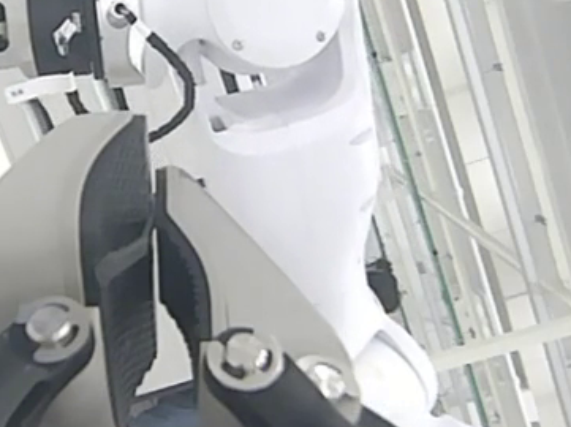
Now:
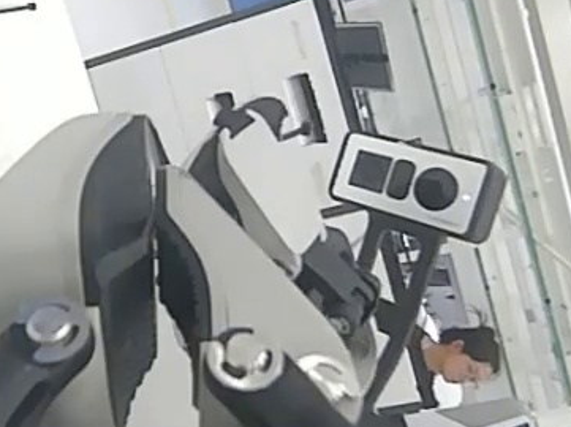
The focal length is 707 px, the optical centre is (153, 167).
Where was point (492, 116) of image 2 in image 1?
[376, 82]
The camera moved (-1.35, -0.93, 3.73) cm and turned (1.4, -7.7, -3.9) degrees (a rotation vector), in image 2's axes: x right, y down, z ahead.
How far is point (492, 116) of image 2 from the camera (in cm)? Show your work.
Same point in image 1: (376, 82)
Lens distortion: small
Without the rotation = (376, 82) rotated by (-1.4, 7.7, 3.9) degrees = (490, 115)
Shift in x = 490 − 492 = -2 px, too small to triangulate
Depth ≈ 499.0 cm
